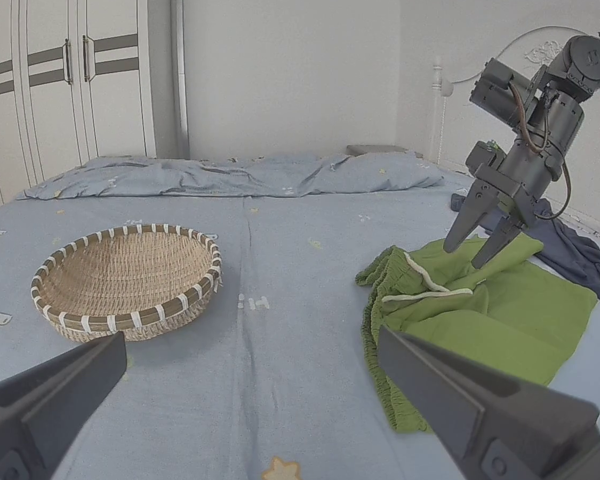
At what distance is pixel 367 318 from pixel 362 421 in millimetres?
138

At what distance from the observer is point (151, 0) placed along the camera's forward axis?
920 mm

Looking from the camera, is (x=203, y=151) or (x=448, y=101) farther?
(x=203, y=151)

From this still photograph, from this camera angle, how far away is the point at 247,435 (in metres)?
0.238

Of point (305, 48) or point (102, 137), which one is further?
point (305, 48)

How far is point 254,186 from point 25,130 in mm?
1404

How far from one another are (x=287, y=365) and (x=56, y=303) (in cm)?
32.8

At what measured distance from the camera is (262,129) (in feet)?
5.793

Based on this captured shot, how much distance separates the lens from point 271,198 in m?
0.846

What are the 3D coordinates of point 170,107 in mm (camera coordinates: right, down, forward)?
(-789, -816, 1462)

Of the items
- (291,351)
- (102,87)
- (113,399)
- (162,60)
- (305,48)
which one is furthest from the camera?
(305,48)

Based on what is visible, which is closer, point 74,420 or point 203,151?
point 74,420

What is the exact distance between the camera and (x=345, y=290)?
0.461 metres

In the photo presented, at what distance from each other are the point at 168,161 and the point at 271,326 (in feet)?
2.868

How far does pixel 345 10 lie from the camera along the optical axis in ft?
4.930

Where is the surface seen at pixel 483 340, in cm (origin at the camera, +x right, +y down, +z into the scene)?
(22.6, 12.6, 30.9)

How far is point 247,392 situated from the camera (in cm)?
28.2

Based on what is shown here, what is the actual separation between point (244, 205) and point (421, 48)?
1576mm

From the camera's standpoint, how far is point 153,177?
2.723ft

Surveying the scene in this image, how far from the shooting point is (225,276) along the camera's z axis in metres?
0.467

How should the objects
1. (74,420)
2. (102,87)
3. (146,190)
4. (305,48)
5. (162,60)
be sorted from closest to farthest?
(74,420) < (146,190) < (102,87) < (162,60) < (305,48)

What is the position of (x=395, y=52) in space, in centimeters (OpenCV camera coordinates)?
(74.2, -131.9, 170.0)

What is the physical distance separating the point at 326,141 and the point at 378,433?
186.9 centimetres
